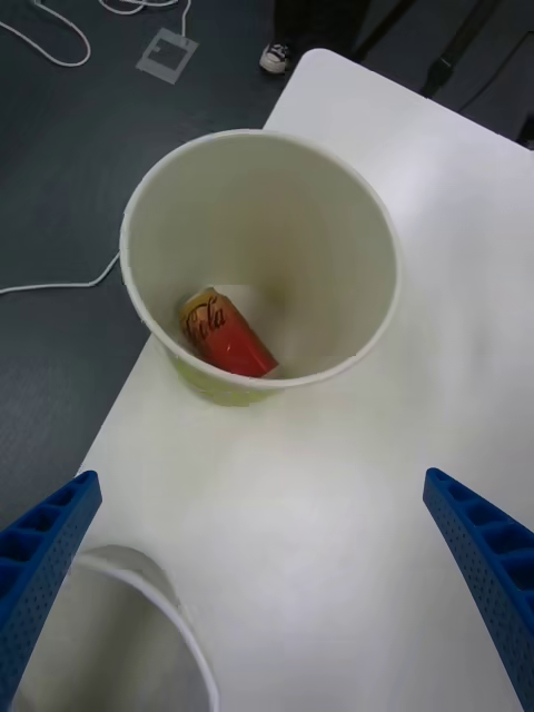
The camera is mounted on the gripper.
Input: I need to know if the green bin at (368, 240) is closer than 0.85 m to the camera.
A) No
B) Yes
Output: B
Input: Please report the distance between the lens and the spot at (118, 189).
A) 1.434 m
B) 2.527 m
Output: A
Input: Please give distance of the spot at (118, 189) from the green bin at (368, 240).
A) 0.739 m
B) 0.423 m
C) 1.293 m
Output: C
